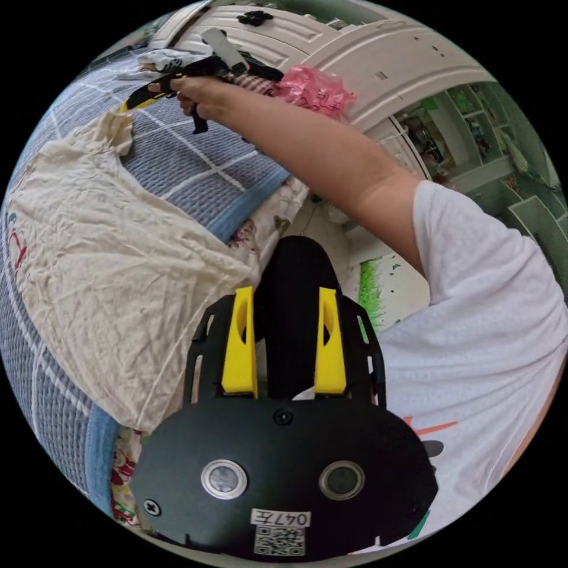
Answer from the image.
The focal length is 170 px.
nearest to cam (point (189, 249)|point (223, 206)) = Point (189, 249)
point (188, 180) vs point (337, 265) closest = Point (188, 180)
foreground pick, point (240, 207) vs point (155, 229) = Point (155, 229)
point-to-point distance point (188, 180)–point (189, 249) = 126 mm
point (164, 270) camera depth = 149 mm
distance point (240, 207) to point (223, 206) = 31 mm
